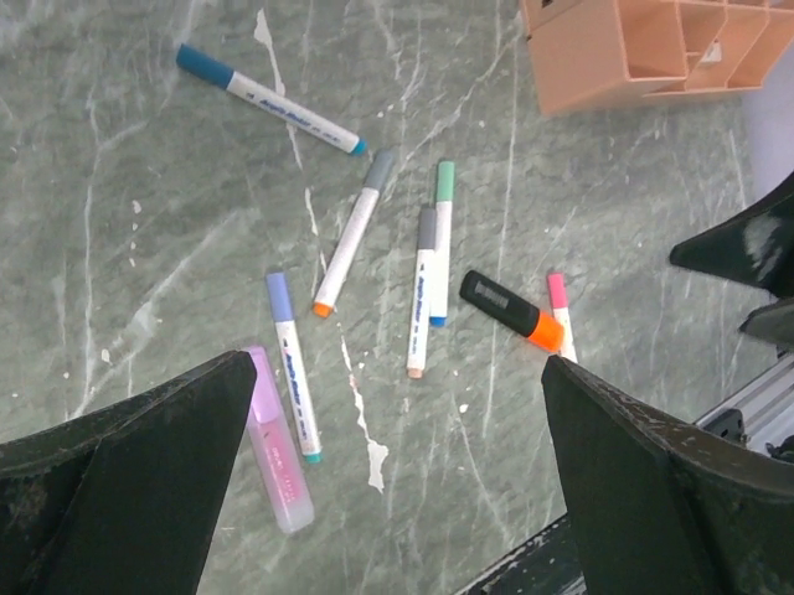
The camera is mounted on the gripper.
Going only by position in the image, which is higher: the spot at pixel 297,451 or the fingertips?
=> In the image, the fingertips appear higher than the spot at pixel 297,451.
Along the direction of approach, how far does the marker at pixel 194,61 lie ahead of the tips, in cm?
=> I'd say 21.6 centimeters.
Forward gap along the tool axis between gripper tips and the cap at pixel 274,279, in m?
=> Around 0.136 meters forward.
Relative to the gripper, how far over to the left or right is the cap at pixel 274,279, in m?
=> Roughly 0.083 meters left.
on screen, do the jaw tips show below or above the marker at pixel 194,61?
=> In the shot, the jaw tips are below the marker at pixel 194,61.
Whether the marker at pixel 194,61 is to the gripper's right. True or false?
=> false
